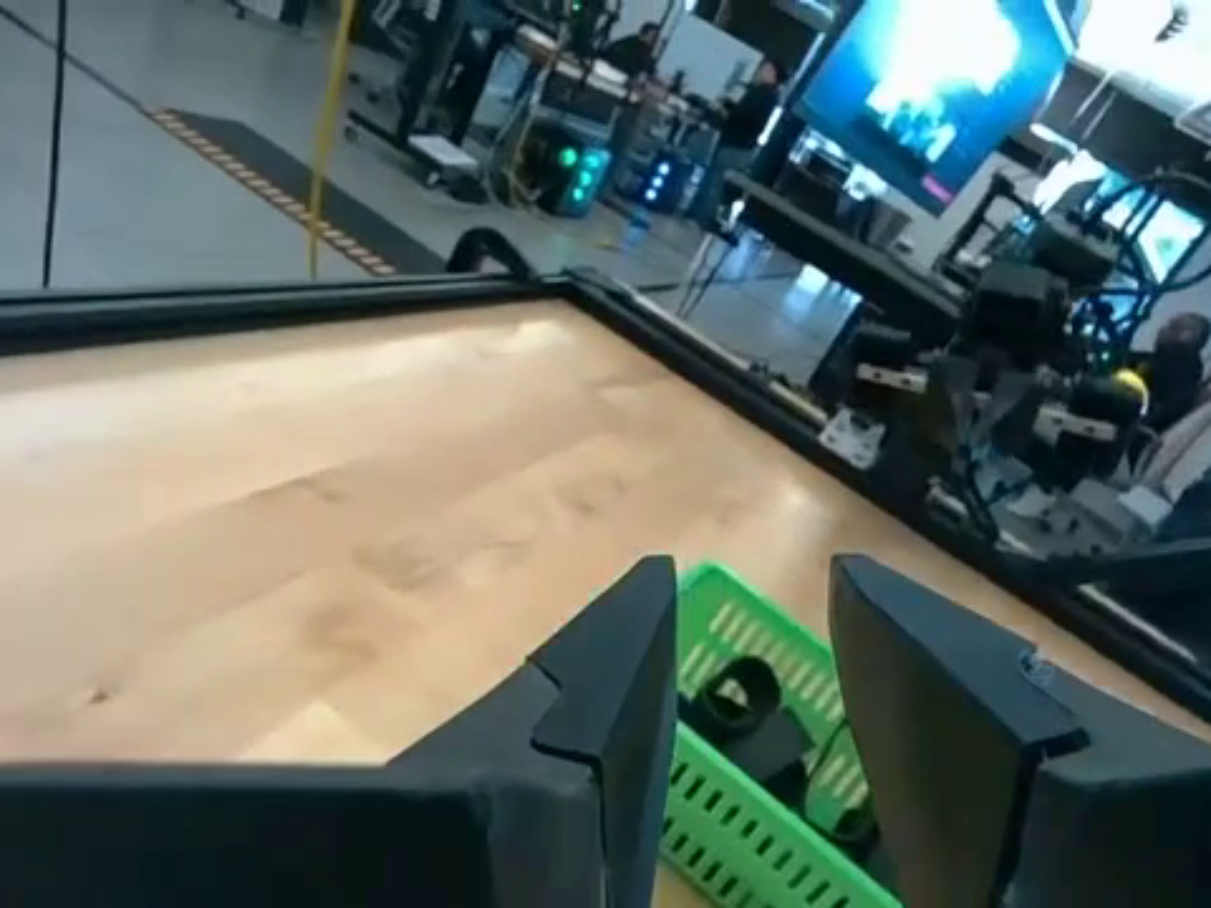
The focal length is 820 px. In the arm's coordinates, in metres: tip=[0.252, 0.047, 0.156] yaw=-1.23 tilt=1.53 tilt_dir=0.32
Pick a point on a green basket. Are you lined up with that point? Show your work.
Green basket: pixel (745, 848)
Spot straight below the gripper: below the image
Error right in the image ≈ 0.084 m
Error up in the image ≈ 0.100 m
Image right, in the arm's axes = (cos(yaw), sin(yaw)) = (cos(-1.23), sin(-1.23)) = (0.334, -0.942)
Image up, in the arm's axes = (-sin(yaw), cos(yaw)) = (0.942, 0.334)
Move = error right × image right + error up × image up = 0.084 × (0.334, -0.942) + 0.100 × (0.942, 0.334) = (0.122, -0.046) m
New position = tip + move = (0.252, 0.047) + (0.122, -0.046) = (0.374, 0.001) m
Length of the move = √(0.122² + (-0.046)²) = 0.130 m
Lined up (within 0.02 m)? 0.130 ≥ 0.02, so no
